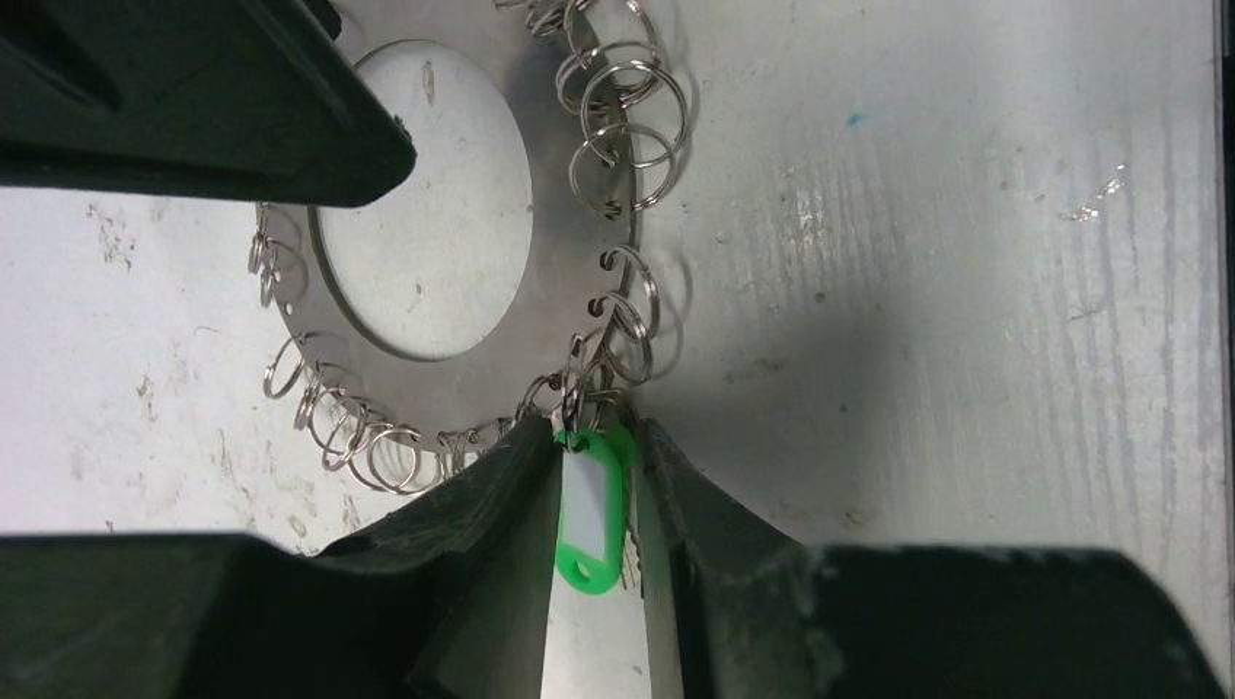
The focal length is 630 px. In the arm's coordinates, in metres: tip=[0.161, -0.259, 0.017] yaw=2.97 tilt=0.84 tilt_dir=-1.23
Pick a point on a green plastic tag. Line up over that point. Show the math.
Green plastic tag: at (597, 462)
Going straight down, the gripper lands at: (609, 420)
Offset right in the picture ≈ -0.002 m
Offset up in the picture ≈ -0.011 m
Picture right, in the arm's axes = (cos(yaw), sin(yaw)) = (cos(2.97), sin(2.97)) = (-0.985, 0.171)
Picture up, in the arm's axes = (-sin(yaw), cos(yaw)) = (-0.171, -0.985)
Move = offset right × picture right + offset up × picture up = -0.002 × (-0.985, 0.171) + (-0.011) × (-0.171, -0.985) = (0.004, 0.010) m
Goal = tip + move = (0.161, -0.259) + (0.004, 0.010) = (0.165, -0.249) m
Length of the move = √(0.004² + 0.010²) = 0.011 m
Lined up already (within 0.02 m)? 0.011 < 0.02, so yes
